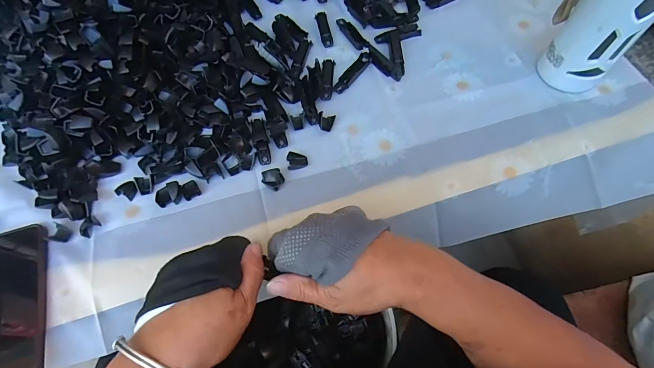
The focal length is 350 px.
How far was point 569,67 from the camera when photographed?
418 millimetres

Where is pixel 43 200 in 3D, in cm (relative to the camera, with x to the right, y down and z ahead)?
(-31.0, 1.8, 37.6)

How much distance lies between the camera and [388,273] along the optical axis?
266 mm

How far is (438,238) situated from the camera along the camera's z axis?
0.392 metres

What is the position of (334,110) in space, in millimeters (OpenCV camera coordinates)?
(9, -90, 434)

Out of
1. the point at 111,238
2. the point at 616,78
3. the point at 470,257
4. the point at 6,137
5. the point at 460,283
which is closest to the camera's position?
the point at 460,283

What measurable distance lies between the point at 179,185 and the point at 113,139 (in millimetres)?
100

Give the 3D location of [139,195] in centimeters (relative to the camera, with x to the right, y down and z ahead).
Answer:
(-21.0, 1.3, 38.8)

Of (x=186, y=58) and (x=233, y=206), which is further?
(x=186, y=58)

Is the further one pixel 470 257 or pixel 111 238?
pixel 470 257

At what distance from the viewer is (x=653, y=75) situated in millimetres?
599

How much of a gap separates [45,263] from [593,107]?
2.075ft

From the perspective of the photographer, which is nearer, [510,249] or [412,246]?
[412,246]

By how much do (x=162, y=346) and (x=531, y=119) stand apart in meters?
0.442

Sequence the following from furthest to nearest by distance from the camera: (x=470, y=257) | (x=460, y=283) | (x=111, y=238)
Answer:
(x=470, y=257), (x=111, y=238), (x=460, y=283)

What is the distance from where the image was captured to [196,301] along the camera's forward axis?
0.789 ft

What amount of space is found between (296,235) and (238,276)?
5.4cm

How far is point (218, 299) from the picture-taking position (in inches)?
9.73

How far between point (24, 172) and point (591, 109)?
0.663m

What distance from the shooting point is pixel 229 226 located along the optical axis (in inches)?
14.62

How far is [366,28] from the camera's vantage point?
0.500 meters

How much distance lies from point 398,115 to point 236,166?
201 millimetres

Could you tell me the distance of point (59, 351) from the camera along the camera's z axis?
32.1cm
